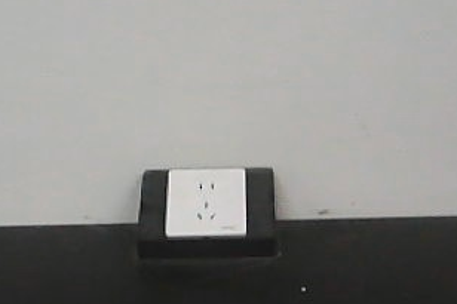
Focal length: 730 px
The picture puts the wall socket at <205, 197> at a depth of 78.4 cm.
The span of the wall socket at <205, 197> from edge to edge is 8.4 cm.
